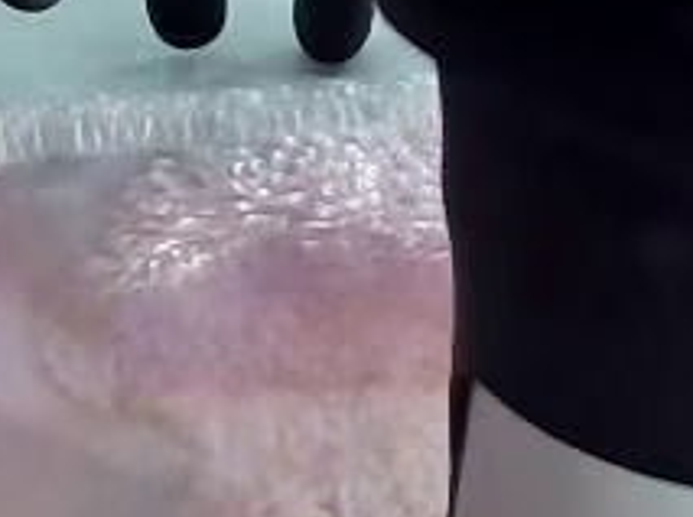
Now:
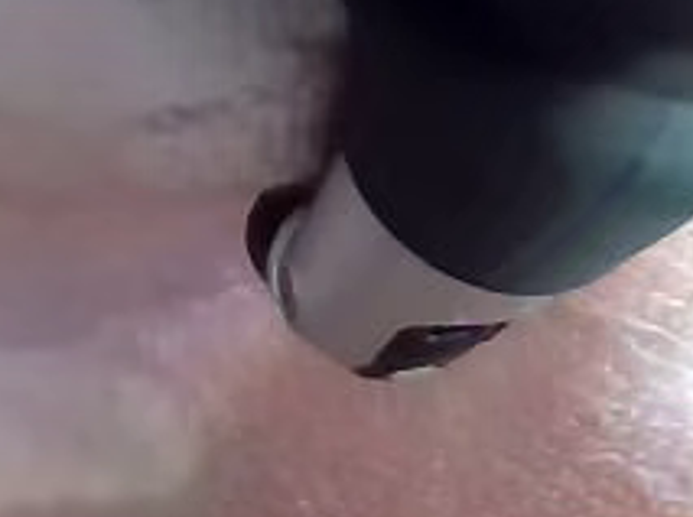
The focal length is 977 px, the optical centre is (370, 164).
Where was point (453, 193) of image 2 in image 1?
moved
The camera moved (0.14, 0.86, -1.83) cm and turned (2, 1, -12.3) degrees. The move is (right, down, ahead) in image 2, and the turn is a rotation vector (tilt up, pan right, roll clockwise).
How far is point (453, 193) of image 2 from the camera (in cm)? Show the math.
Match in image 1: it moved, so can't triangulate
Depth ≈ 7.8 cm
